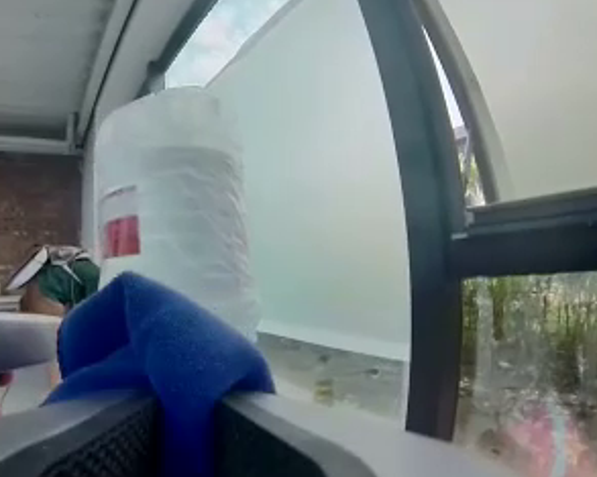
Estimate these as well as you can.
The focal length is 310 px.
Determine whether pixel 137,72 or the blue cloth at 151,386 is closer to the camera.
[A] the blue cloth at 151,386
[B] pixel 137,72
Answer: A
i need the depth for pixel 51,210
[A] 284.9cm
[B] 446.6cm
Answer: A
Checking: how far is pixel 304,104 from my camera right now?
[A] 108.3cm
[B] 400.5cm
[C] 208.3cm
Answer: A
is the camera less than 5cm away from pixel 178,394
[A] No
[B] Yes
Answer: A
